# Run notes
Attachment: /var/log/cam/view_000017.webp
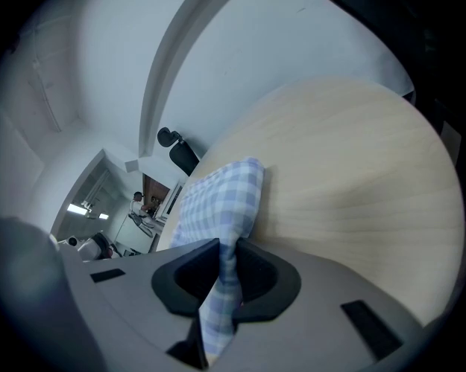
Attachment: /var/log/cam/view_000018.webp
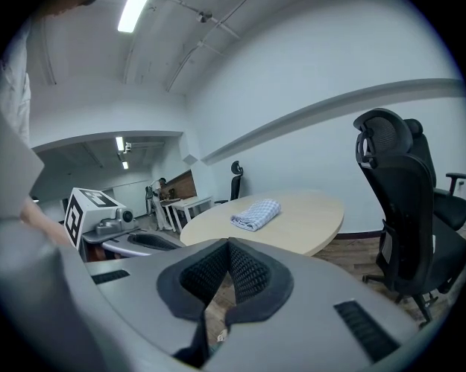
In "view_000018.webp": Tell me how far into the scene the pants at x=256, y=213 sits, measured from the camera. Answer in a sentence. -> The camera is separated from the pants at x=256, y=213 by 54.4cm.
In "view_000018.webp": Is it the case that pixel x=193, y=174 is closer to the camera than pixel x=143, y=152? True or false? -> true
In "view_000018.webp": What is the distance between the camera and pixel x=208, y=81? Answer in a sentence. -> The z-distance from the camera to pixel x=208, y=81 is 154.3cm.
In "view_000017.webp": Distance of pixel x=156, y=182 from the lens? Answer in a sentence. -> Pixel x=156, y=182 has a depth from the camera of 237.3cm.
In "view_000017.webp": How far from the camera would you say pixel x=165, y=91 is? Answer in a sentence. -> The scene depth at pixel x=165, y=91 is 72.7cm.
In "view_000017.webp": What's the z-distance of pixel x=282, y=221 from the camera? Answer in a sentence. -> The estimated depth of pixel x=282, y=221 from the camera is 10.1cm.
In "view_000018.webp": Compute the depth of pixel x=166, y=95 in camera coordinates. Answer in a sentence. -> The scene depth at pixel x=166, y=95 is 176.1cm.
